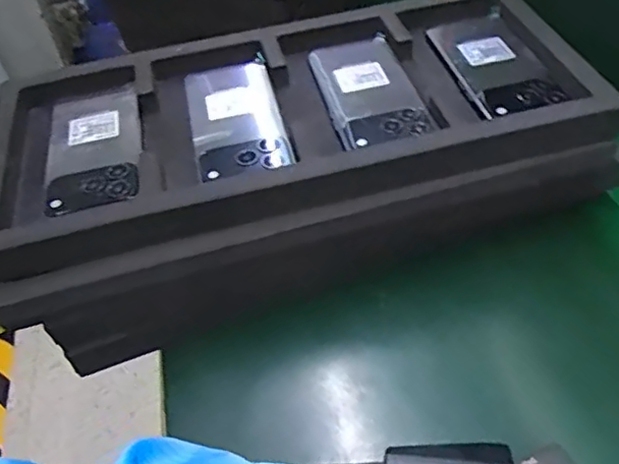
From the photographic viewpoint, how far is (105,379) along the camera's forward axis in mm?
1518

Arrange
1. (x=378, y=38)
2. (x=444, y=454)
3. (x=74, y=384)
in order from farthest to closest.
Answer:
(x=74, y=384), (x=378, y=38), (x=444, y=454)

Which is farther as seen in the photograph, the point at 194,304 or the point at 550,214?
the point at 550,214

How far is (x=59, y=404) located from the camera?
4.956ft

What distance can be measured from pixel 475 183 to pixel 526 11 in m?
0.250

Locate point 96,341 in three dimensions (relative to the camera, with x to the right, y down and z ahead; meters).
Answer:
(-0.162, 0.083, 0.473)

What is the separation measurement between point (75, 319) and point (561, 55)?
44.8 centimetres

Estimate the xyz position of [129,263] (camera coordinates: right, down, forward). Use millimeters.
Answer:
(-129, 22, 447)

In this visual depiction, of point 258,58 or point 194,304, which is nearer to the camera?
point 194,304

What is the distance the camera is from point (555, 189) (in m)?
0.490

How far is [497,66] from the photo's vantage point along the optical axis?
1.751 feet

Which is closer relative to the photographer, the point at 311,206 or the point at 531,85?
the point at 311,206

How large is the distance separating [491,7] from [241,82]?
0.257m

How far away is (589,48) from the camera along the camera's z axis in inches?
56.32

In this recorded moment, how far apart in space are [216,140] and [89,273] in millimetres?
145

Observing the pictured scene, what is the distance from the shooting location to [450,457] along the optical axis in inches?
12.94

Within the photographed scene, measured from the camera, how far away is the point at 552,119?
444 mm

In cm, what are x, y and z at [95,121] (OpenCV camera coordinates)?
(-19.5, -10.1, 56.6)

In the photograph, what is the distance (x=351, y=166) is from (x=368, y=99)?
0.349 ft

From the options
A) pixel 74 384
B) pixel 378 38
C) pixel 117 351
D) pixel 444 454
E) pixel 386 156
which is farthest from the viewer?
pixel 74 384

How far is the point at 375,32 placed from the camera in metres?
0.604

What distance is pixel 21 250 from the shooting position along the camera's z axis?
16.84 inches

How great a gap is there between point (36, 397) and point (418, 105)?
135.9 cm
